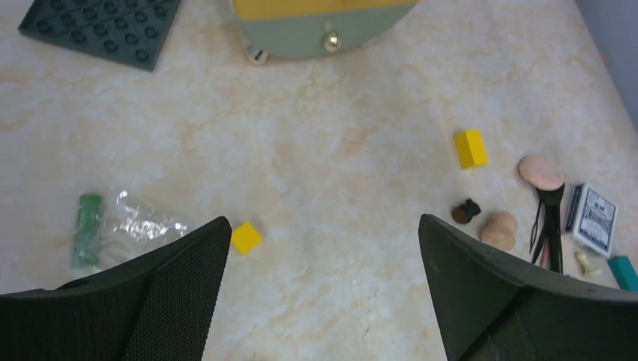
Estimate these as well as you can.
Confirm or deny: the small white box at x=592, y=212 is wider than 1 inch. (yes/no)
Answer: Yes.
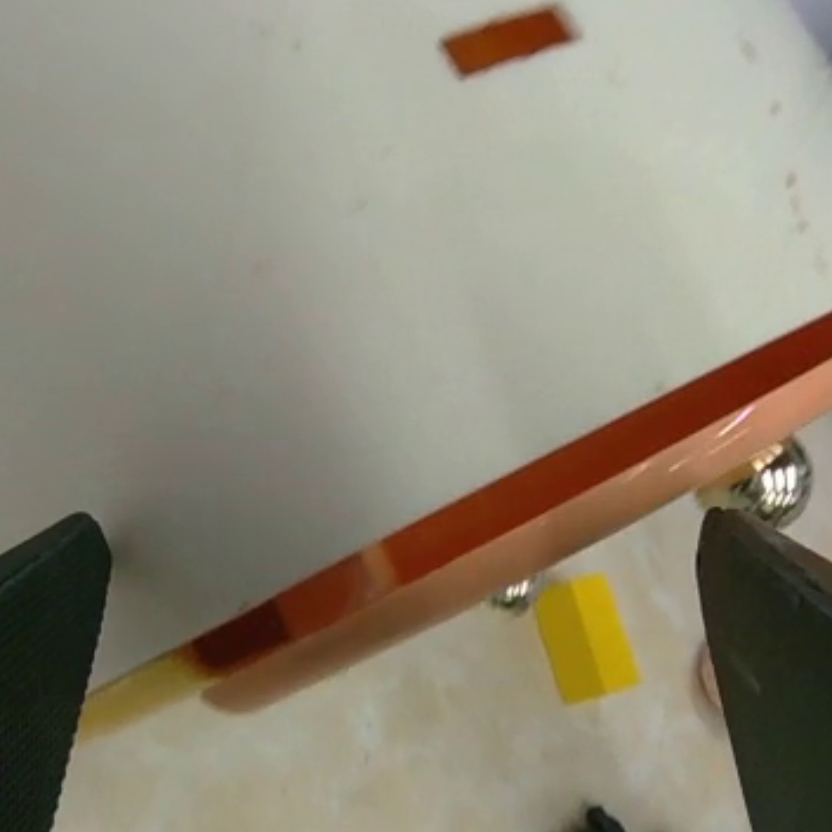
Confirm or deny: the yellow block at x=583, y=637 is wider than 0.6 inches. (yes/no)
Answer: Yes.
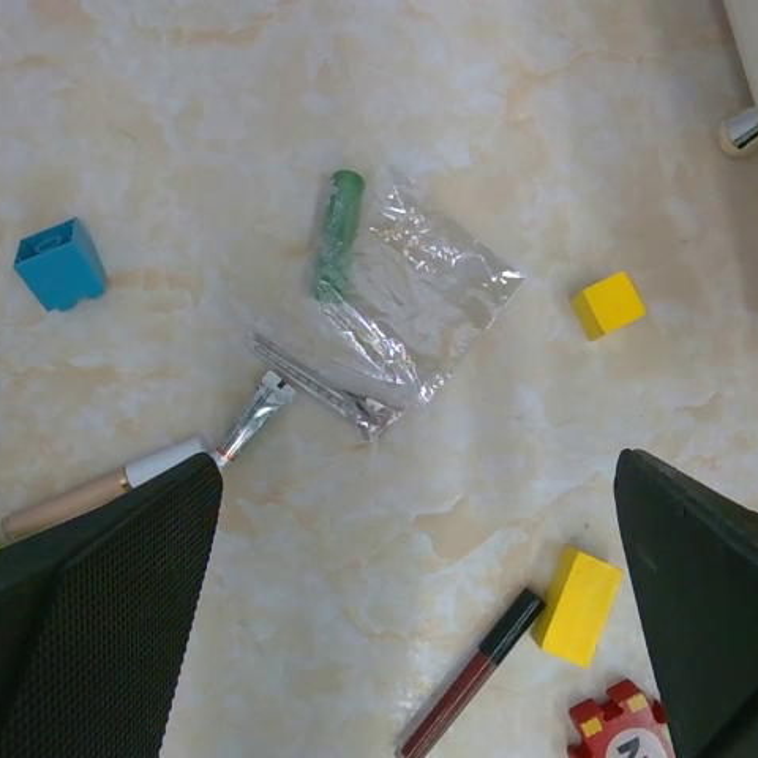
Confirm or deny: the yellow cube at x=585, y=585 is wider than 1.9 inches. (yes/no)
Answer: No.
